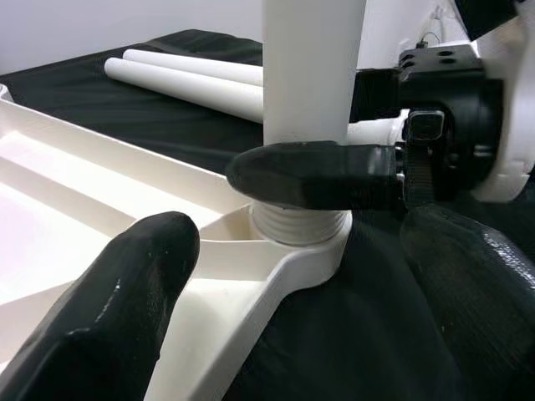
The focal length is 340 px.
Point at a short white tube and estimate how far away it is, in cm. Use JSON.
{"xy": [238, 99], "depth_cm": 31.1}
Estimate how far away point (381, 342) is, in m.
0.155
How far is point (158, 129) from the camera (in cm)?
31.5
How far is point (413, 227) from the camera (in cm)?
9.2
